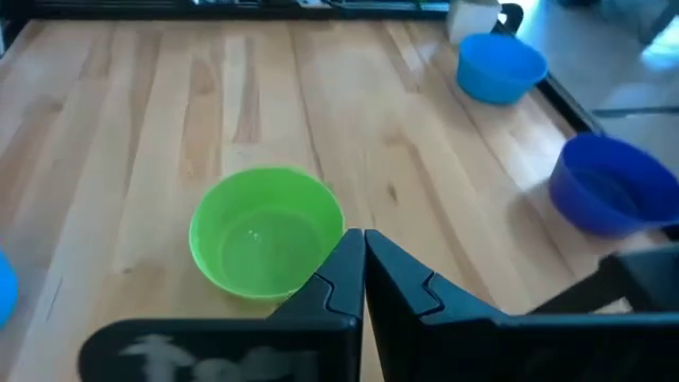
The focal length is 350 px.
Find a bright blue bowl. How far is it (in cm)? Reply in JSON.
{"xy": [501, 67], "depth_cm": 50.6}
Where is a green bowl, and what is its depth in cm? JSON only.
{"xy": [267, 221], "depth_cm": 32.2}
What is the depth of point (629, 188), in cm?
37.9
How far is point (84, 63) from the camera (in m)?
0.45
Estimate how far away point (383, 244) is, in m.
0.09
